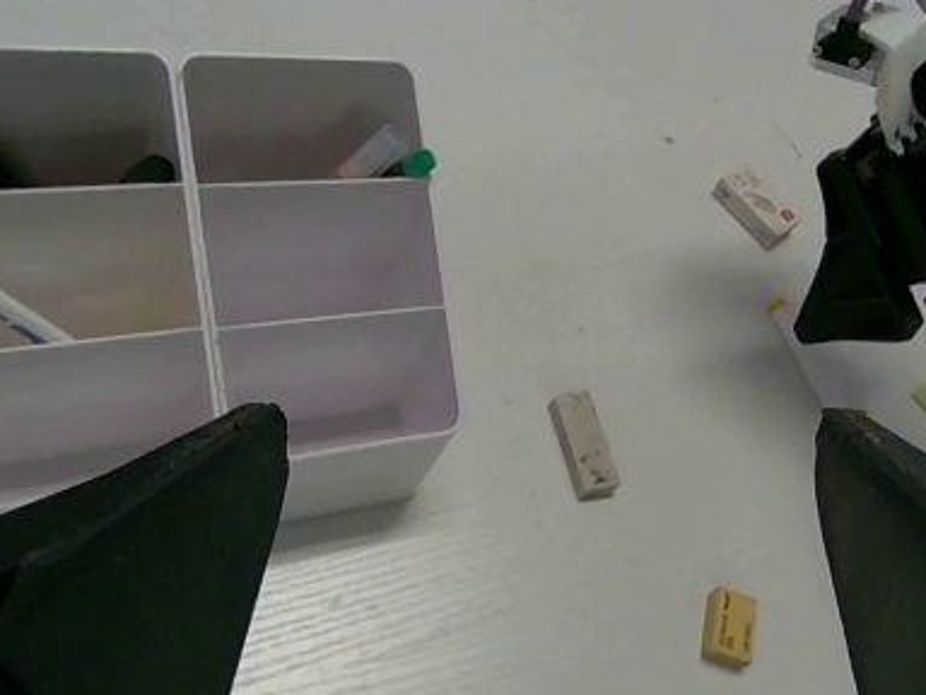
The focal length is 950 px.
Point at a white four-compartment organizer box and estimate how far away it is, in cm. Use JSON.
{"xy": [256, 276], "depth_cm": 41.3}
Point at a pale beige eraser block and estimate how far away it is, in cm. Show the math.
Pixel: (584, 445)
Edge pixels: (569, 395), (601, 496)
Size in the image = √((601 − 569)² + (496 − 395)²) = 106 px
Physical size ≈ 5.5 cm
Depth = focal length × physical size ÷ size in the image = 950 × 5.5 ÷ 106 = 49.3 cm
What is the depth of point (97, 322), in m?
0.393
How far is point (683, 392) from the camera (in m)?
0.539
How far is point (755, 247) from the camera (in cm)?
63.1
